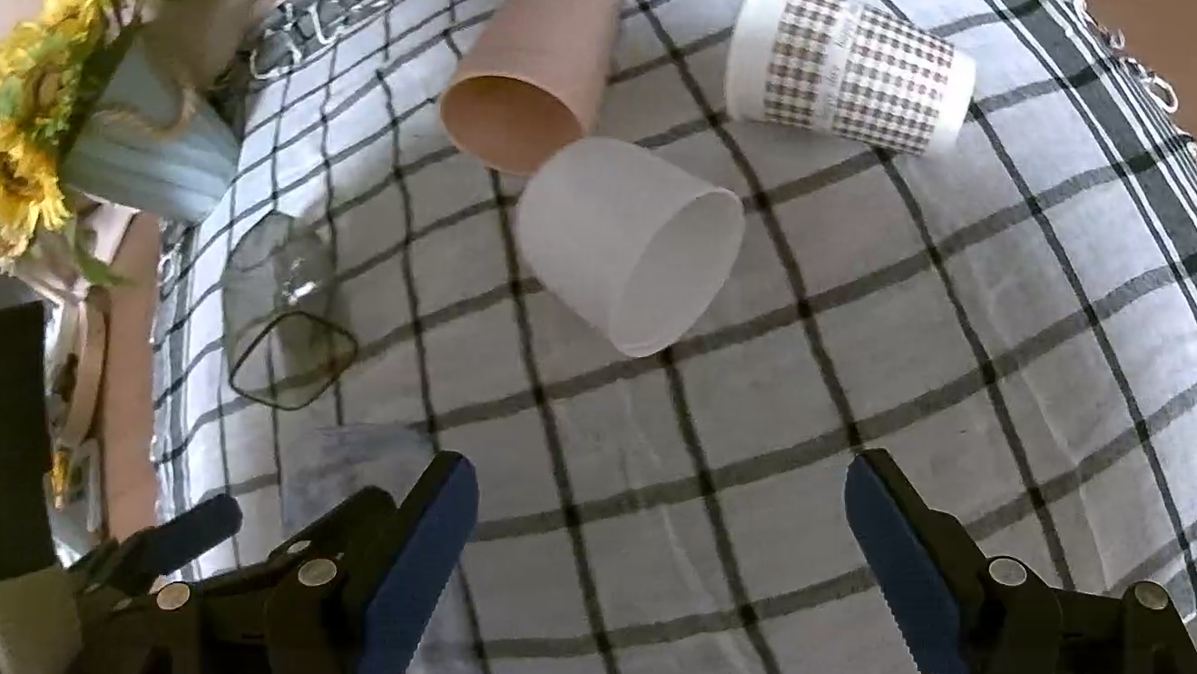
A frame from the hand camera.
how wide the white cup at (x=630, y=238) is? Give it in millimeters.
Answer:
83 millimetres.
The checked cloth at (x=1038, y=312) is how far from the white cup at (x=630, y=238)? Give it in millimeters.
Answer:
164 millimetres.
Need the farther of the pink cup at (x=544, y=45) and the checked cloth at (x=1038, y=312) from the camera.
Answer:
The pink cup.
